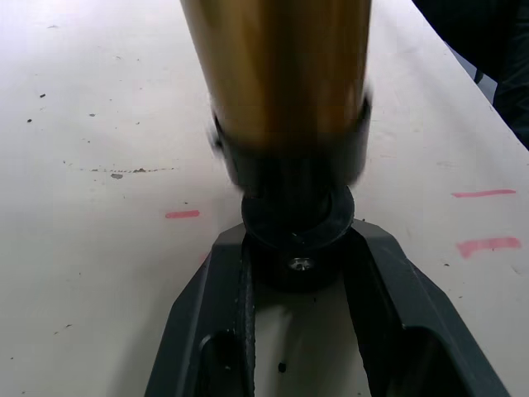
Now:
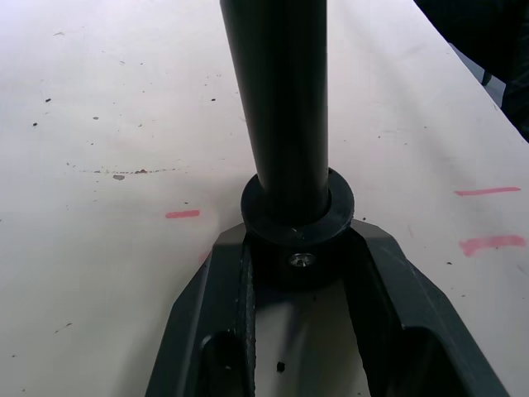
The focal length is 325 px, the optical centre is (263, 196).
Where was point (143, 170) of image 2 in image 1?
[141, 169]
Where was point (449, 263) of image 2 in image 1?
[446, 265]
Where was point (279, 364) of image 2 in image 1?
[281, 365]
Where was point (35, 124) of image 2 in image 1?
[29, 120]
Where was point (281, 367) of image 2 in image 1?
[282, 368]
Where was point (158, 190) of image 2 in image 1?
[156, 190]
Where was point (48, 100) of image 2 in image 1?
[42, 96]
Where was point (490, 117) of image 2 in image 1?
[486, 119]
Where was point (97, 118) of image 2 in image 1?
[94, 115]
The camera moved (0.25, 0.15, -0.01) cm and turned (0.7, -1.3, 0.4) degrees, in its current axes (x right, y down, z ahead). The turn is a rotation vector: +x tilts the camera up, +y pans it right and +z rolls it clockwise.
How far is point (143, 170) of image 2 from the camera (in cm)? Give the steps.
In image 1: (141, 169)
Lens distortion: small
With the camera's turn undone = (141, 169) rotated by (-0.7, 1.3, -0.4) degrees = (149, 174)
Parallax in x = 149 − 143 = 6 px, too small to triangulate
Depth ≈ 12.2 cm
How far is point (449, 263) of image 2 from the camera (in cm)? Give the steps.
In image 1: (446, 265)
Lens distortion: small
With the camera's turn undone = (446, 265) rotated by (-0.7, 1.3, -0.4) degrees = (457, 269)
Parallax in x = 457 − 449 = 8 px, too small to triangulate
Depth ≈ 9.8 cm
